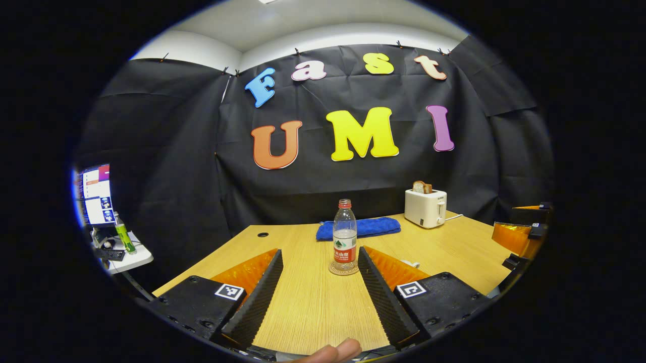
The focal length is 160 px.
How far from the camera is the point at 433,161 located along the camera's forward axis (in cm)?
71.1

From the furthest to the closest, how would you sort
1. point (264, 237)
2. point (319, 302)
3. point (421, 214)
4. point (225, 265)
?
point (264, 237)
point (421, 214)
point (225, 265)
point (319, 302)

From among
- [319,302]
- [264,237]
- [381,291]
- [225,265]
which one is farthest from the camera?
[264,237]

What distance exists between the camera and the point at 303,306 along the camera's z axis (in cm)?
23.2

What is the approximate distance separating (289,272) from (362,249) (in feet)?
1.087

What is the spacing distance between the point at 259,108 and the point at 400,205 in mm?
1025

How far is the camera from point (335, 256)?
37.4cm

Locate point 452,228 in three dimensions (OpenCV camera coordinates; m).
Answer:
(0.515, 0.192, 0.463)

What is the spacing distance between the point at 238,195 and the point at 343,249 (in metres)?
0.729

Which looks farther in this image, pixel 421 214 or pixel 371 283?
pixel 421 214

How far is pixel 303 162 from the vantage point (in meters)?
0.783

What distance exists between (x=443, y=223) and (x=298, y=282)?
1.931 ft

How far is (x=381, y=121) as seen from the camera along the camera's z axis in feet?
2.398

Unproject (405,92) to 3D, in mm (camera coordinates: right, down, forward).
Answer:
(485, -617, 705)

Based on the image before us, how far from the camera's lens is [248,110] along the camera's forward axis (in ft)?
2.720

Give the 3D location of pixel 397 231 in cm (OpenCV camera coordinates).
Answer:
(29.2, 20.1, 55.1)

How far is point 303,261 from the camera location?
0.431m

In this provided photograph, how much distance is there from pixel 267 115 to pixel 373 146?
62.6 centimetres

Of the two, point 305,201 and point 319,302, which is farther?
point 305,201

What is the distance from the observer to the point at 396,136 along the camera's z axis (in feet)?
2.403

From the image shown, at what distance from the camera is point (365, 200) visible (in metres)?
0.761

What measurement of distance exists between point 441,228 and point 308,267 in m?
0.529

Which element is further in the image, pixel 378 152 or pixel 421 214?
pixel 378 152
